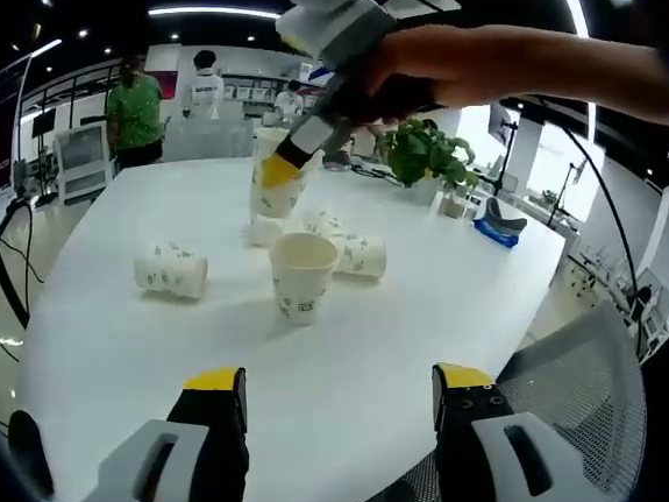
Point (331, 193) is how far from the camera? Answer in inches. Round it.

29 inches from the camera.

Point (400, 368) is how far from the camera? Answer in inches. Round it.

10 inches from the camera.

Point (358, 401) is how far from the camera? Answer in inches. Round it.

8 inches from the camera.

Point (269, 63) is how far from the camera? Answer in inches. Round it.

160 inches from the camera.

